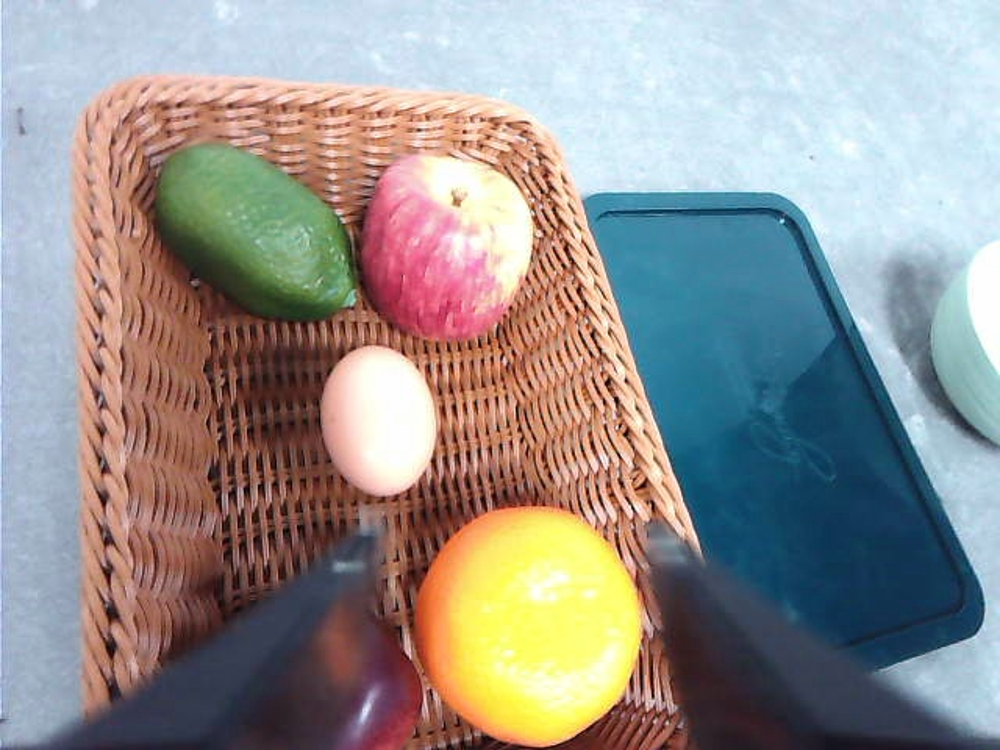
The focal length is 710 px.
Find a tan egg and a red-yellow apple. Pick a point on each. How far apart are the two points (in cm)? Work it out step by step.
Tan egg: at (378, 421), depth ~ 26.0 cm
Red-yellow apple: at (446, 244), depth ~ 26.9 cm
Gap across the image ~ 7.1 cm
Depth gap = 26.9 - 26.0 = 0.9 cm
Straight-line distance = sqrt(gap across the image**2 + depth gap**2) = sqrt(7.1**2 + 0.9**2) = 7.2 cm
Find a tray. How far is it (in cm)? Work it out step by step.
Position in the image: (767, 424)
Edge pixels: (665, 192), (889, 664)
Span in the image = sqrt((889 - 665)**2 + (664 - 192)**2) = 522 px
True span ~ 27.4 cm
Depth = focal length * true span / span in the image = 710 * 27.4 / 522 = 37.3 cm
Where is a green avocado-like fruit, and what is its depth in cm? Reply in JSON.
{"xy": [255, 228], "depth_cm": 26.6}
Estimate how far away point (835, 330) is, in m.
0.42
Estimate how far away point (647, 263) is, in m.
0.40
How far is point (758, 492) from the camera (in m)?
0.36
